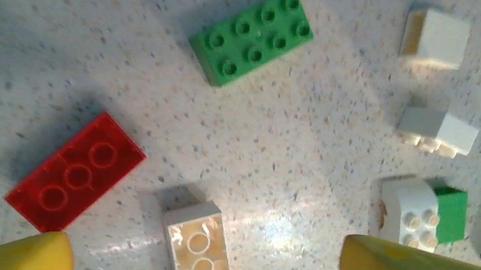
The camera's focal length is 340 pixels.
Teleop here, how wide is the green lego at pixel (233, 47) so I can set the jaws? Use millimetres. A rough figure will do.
The green lego at pixel (233, 47): about 30 mm.
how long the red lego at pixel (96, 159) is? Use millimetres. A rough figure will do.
63 mm, roughly.
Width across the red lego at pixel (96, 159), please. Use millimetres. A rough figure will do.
30 mm wide.
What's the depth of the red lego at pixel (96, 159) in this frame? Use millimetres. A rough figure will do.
It's roughly 172 mm from the lens.
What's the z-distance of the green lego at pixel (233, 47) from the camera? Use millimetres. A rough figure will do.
Its depth is about 184 mm.
